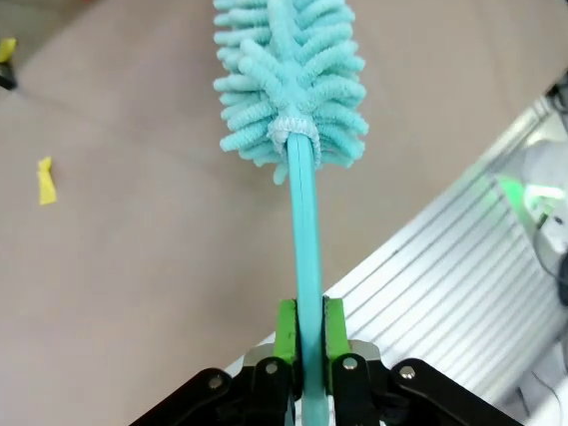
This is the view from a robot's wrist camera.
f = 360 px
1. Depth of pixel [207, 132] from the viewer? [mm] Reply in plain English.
The z-distance from the camera to pixel [207, 132] is 349 millimetres.
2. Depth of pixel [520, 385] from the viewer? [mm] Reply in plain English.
The z-distance from the camera to pixel [520, 385] is 580 millimetres.
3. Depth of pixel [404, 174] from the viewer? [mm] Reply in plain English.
The z-distance from the camera to pixel [404, 174] is 384 millimetres.
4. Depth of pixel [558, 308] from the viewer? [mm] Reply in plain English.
The z-distance from the camera to pixel [558, 308] is 594 millimetres.
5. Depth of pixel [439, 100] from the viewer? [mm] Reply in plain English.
The z-distance from the camera to pixel [439, 100] is 388 millimetres.
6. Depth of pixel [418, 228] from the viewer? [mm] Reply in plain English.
The z-distance from the camera to pixel [418, 228] is 541 millimetres.
